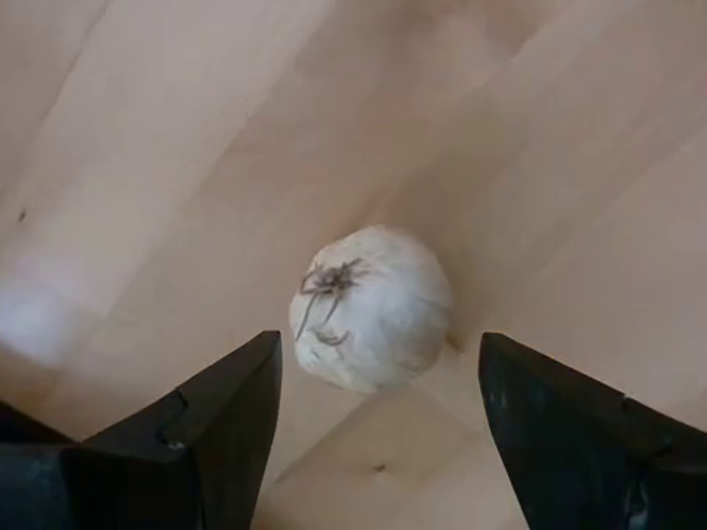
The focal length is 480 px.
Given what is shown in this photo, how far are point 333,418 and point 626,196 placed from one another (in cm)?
12.4

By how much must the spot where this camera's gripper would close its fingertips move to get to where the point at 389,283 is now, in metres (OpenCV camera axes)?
(0.006, -0.016, 0.009)

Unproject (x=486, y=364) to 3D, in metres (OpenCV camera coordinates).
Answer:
(0.024, 0.018, 0.088)

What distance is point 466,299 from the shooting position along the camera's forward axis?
0.163m

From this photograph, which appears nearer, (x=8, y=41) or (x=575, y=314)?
(x=8, y=41)

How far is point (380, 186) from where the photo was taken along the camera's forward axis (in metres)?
0.146

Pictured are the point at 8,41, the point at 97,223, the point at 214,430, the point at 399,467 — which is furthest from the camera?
the point at 399,467

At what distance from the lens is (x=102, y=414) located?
0.181 m

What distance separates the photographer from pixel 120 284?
6.20 inches

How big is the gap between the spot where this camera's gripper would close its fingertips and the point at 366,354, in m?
0.009

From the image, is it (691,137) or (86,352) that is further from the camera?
(86,352)

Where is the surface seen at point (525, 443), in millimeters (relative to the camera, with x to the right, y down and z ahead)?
(26, 27, 74)

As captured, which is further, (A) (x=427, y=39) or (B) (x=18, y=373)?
(B) (x=18, y=373)

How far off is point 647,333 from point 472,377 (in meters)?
0.112

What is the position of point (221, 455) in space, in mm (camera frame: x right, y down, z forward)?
(-18, 26, 63)

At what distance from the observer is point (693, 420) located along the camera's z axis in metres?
0.188

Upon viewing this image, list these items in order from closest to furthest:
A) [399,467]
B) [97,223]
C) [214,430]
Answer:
[214,430] → [97,223] → [399,467]

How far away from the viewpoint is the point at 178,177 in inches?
5.61

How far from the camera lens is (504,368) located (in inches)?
3.36

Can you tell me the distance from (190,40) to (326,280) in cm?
7.5

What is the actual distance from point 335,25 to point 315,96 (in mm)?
19

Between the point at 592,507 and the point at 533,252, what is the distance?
0.106 meters

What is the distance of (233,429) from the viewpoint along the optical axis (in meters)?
0.067

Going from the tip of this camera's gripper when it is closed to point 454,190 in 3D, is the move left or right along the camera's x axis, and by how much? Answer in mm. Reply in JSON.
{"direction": "right", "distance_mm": 28}

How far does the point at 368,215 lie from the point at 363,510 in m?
0.131

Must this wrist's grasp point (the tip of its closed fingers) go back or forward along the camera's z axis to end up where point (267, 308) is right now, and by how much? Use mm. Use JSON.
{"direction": "forward", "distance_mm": 52}

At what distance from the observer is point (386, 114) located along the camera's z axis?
5.40 inches
